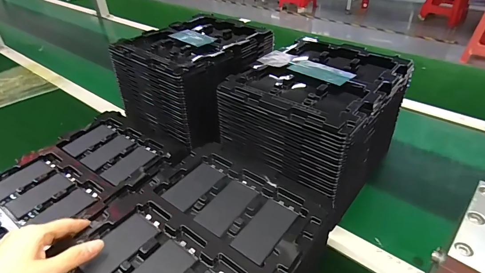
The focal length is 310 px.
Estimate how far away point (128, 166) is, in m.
0.513
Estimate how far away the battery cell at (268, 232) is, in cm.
37.3
